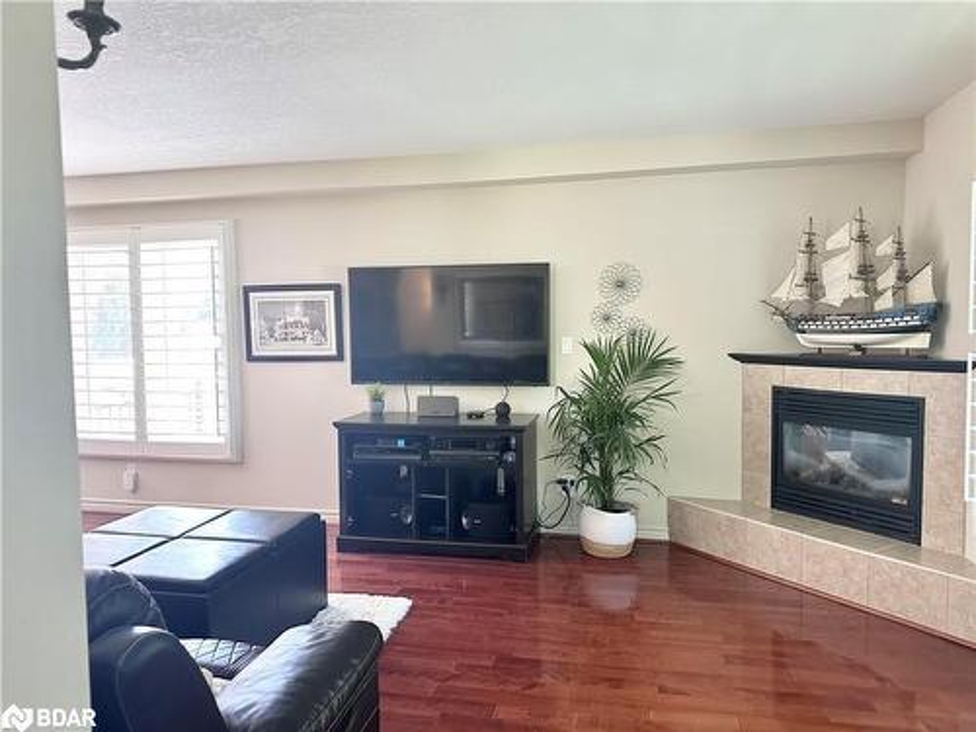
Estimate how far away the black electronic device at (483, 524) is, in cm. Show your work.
Edge pixels: (459, 522), (511, 522)
True size ≈ 31.6 cm
Size in pixels = 511 − 459 = 52 px
Focal length ≈ 650 px
Depth = focal length × true size / size in pixels = 650 × 31.6 / 52 = 395.0 cm
